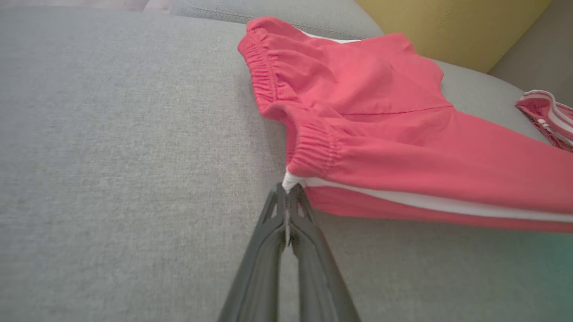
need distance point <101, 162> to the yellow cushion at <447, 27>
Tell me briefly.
approx 28.6 inches
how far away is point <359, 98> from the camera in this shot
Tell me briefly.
Approximately 8.1 inches.
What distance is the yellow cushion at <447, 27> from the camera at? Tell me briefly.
Close to 20.2 inches.
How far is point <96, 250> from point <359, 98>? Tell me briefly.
~8.8 inches
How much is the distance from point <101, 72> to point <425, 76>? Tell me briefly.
Looks like 14.5 inches.
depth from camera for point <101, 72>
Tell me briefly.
About 7.3 inches from the camera.
